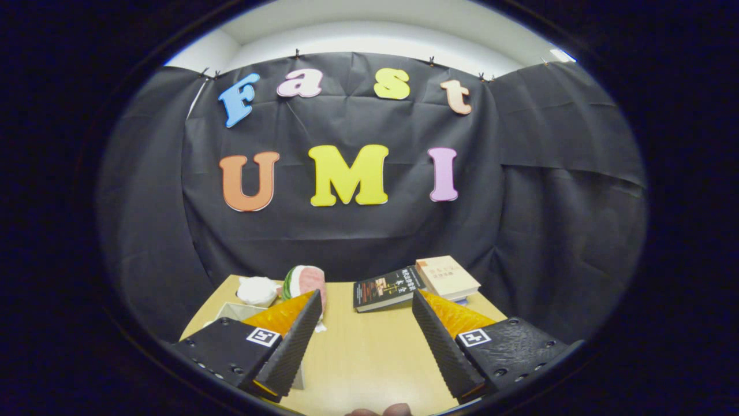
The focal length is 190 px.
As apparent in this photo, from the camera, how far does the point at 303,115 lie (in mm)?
727

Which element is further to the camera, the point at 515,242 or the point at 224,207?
the point at 515,242

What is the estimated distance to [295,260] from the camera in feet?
2.729

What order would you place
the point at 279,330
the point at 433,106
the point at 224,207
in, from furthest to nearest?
the point at 433,106, the point at 224,207, the point at 279,330

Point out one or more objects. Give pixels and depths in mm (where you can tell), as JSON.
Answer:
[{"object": "tan book", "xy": [448, 278], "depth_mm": 594}, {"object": "light wooden tabletop", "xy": [369, 352]}]

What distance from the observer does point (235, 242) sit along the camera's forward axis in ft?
2.488

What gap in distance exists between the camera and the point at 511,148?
32.21 inches

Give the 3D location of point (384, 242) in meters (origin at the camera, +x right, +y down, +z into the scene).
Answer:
(0.048, 0.173, 0.892)

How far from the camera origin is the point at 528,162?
71.8cm

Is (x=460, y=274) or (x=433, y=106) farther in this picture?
(x=433, y=106)

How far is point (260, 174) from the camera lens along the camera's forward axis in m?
0.759

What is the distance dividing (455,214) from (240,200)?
112.3 centimetres

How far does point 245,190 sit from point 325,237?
49.1cm

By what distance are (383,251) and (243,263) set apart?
0.766m

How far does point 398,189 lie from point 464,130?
1.812 feet

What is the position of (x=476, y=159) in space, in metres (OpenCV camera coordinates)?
(0.570, -0.333, 0.903)

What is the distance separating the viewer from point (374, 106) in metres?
0.771

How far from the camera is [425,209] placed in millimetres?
900
